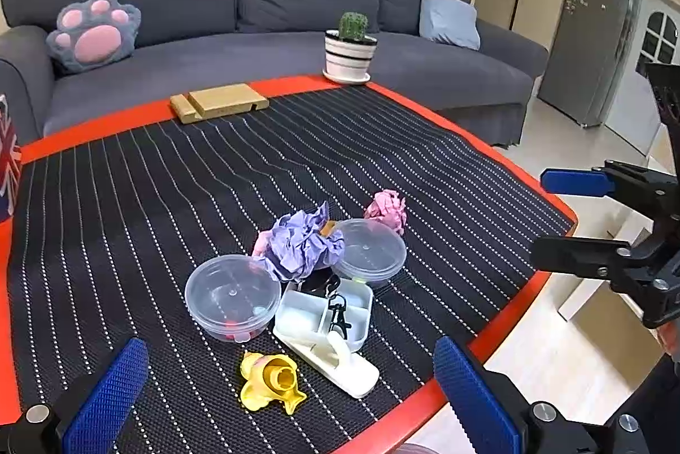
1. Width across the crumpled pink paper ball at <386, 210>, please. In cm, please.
3.1 cm
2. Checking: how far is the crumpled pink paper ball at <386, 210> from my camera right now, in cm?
27.4 cm
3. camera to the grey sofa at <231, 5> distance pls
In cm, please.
101.0 cm
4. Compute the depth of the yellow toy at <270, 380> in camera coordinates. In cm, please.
17.3 cm
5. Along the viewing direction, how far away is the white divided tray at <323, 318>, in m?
0.209 m
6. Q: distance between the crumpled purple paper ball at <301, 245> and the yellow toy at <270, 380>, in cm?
7.8 cm
